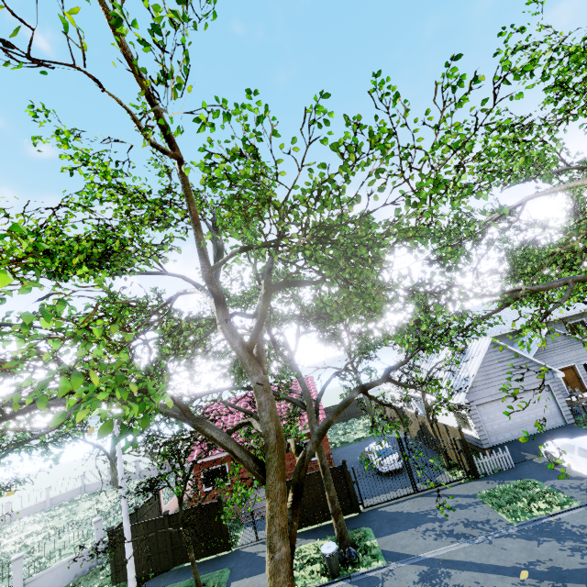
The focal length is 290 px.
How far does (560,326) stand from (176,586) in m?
35.1

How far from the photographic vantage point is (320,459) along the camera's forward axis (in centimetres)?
1395

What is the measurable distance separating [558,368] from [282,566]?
94.2 ft

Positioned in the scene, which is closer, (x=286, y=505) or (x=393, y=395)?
(x=286, y=505)

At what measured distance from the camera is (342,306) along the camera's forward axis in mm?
5648

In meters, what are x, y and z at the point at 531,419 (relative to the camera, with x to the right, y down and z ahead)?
(14.90, 7.90, 18.38)

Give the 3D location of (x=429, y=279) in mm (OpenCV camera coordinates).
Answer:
(2529, -264, 5449)

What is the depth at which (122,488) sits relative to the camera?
1306 cm

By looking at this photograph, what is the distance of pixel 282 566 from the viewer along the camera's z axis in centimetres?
488

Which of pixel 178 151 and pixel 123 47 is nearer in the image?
pixel 123 47

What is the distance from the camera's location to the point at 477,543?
11.5 meters

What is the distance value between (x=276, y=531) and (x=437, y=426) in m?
17.8

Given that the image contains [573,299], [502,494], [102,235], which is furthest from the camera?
[502,494]

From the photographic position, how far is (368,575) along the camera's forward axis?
37.2 ft

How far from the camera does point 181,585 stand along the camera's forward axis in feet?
44.7

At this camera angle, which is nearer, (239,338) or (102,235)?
(239,338)

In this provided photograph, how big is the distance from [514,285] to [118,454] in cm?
1752

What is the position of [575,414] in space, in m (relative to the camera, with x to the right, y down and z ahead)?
(19.77, 8.46, 20.58)

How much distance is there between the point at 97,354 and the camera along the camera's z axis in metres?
2.24

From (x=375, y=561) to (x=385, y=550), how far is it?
691 millimetres

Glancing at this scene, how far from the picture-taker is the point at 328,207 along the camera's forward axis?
491 cm

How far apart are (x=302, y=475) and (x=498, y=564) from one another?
9975mm

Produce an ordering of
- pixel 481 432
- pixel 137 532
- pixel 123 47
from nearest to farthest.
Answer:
1. pixel 123 47
2. pixel 137 532
3. pixel 481 432
